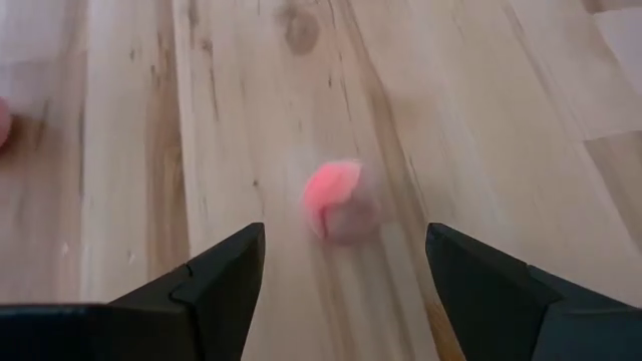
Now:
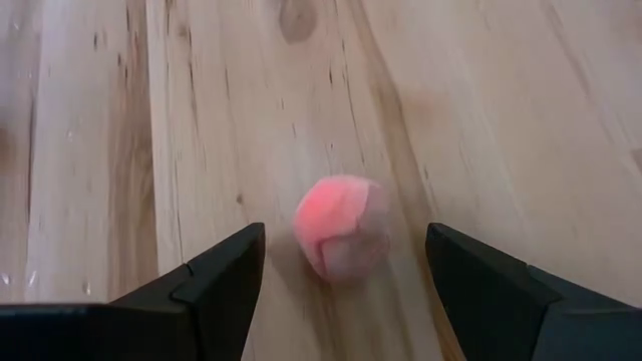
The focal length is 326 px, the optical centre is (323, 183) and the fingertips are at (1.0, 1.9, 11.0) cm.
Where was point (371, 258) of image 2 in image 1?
[364, 224]
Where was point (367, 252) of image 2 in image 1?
[361, 219]
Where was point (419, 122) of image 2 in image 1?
[406, 121]
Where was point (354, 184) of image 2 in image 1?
[349, 165]
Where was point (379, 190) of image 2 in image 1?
[370, 171]
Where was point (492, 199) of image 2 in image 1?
[467, 184]
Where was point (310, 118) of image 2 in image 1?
[313, 117]
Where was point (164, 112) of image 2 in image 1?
[191, 113]
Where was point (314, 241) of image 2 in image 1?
[318, 209]
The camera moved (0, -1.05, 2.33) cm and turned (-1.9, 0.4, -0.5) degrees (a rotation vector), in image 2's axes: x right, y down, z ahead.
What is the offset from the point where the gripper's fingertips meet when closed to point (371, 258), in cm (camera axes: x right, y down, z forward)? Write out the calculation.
In image 1: (364, 224)
Lens distortion: small
With the camera's turn undone = (364, 224) rotated by (1.9, -0.4, 0.5) degrees = (361, 213)
Shift in y = 213 − 258 = -45 px
Pixels from centre = 213 − 183 = 30 px
Depth = (focal length × move down − pixels from centre × move ahead) ÷ shift = (326 × (-1.05) − 30 × 2.33) ÷ (-45) = (-342.3 − 69.9) ÷ (-45) = -412.2 ÷ (-45) = 9.2 cm
Right of the camera = (x − centre x) × depth ÷ focal length = (371 − 323) × 9.2 ÷ 326 = 1.4 cm
Down from the camera = (y − centre y) × depth ÷ focal length = (258 − 183) × 9.2 ÷ 326 = 2.1 cm
From the fingertips = (right, down, depth) − fingertips = (1.4, 2.1, 9.2) − (1.0, 1.9, 11.0) = (0.4, 0.2, -1.8) cm
Between the fingers? yes
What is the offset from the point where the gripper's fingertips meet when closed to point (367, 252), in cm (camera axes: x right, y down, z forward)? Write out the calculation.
In image 1: (361, 219)
Lens distortion: small
With the camera's turn undone = (361, 219) rotated by (1.9, -0.4, 0.5) degrees = (358, 208)
Shift in y = 208 − 252 = -44 px
Pixels from centre = 208 − 183 = 25 px
Depth = (focal length × move down − pixels from centre × move ahead) ÷ shift = (326 × (-1.05) − 25 × 2.33) ÷ (-44) = (-342.3 − 58.25) ÷ (-44) = -400.55 ÷ (-44) = 9.1 cm
Right of the camera = (x − centre x) × depth ÷ focal length = (367 − 323) × 9.1 ÷ 326 = 1.2 cm
Down from the camera = (y − centre y) × depth ÷ focal length = (252 − 183) × 9.1 ÷ 326 = 1.9 cm
From the fingertips = (right, down, depth) − fingertips = (1.2, 1.9, 9.1) − (1.0, 1.9, 11.0) = (0.2, 0.0, -1.9) cm
Between the fingers? yes
